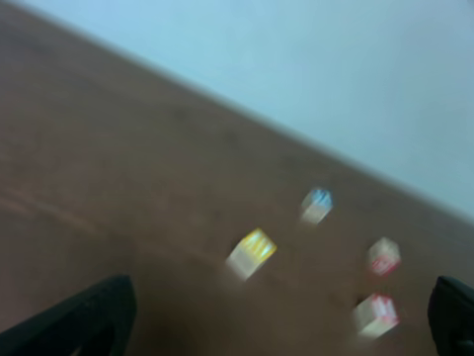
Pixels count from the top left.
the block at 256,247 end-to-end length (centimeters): 4.9
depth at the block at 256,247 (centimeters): 32.8
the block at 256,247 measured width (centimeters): 3.1
